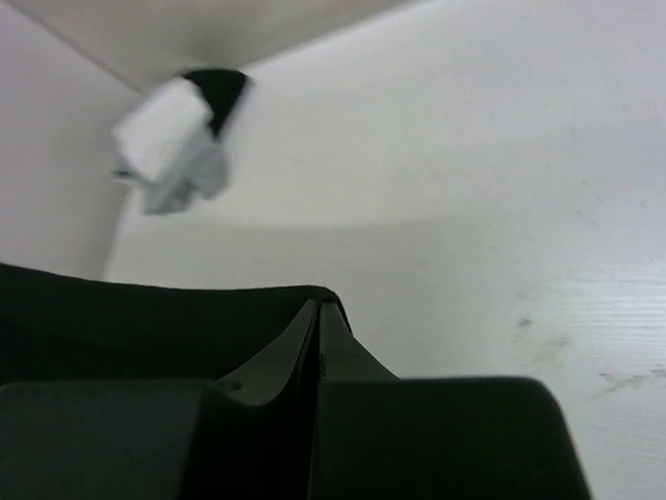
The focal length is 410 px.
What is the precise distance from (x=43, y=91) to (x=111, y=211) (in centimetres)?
24.7

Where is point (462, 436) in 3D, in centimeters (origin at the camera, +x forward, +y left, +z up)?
(3.1, -1.0, -1.4)

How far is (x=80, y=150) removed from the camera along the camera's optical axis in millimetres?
799

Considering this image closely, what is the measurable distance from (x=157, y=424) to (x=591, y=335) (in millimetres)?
379

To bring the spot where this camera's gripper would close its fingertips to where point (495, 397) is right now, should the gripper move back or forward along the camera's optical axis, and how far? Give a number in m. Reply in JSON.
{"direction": "back", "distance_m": 0.117}

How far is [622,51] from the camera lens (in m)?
0.39

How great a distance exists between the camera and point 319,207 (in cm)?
53.5

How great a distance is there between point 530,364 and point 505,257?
3.90 inches

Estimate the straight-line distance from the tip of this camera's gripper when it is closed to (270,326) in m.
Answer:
0.06

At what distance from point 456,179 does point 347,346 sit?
0.38 meters

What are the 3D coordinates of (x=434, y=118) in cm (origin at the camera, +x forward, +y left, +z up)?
(48.3, -11.8, 16.0)

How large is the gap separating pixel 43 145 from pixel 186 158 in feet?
0.99

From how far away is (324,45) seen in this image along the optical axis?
638mm

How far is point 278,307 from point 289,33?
24.45 inches

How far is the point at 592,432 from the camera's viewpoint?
1.027ft

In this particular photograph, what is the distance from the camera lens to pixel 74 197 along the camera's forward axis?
787 mm

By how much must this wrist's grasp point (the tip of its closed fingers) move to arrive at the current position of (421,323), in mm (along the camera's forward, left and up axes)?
(264, -93, -51)

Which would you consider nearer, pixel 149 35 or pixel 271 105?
pixel 271 105

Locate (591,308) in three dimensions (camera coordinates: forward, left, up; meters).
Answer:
(0.338, -0.214, -0.046)

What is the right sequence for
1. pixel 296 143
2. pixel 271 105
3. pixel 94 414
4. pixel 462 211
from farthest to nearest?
pixel 271 105
pixel 296 143
pixel 462 211
pixel 94 414

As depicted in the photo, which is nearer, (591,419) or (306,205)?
(591,419)

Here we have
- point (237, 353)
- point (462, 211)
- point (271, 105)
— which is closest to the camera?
point (237, 353)

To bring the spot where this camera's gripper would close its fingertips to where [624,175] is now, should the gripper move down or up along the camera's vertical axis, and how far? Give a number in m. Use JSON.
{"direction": "up", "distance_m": 0.088}

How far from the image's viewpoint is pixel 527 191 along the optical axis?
39.8 centimetres

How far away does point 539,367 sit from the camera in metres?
0.35

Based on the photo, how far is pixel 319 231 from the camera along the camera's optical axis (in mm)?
523

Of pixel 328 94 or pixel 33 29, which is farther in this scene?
pixel 33 29
